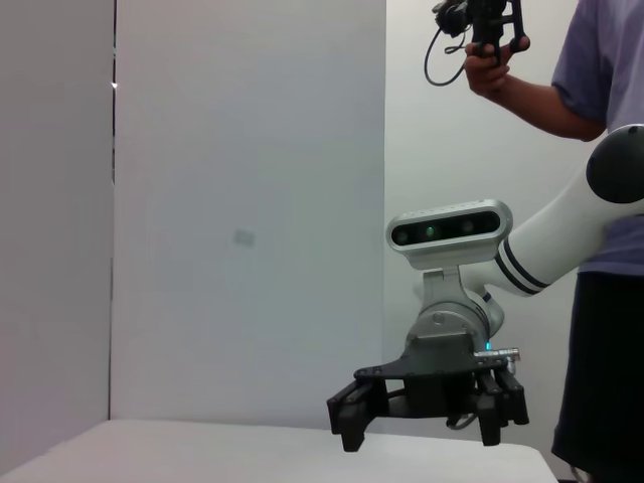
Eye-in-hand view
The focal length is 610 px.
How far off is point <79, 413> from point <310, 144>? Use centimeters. Approx. 49.5cm
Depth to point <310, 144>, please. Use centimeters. Approx. 90.1cm
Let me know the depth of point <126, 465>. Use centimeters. Approx. 72.4cm
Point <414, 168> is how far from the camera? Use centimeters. Approx. 190.3cm
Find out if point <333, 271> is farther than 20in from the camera Yes
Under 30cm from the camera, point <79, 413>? No
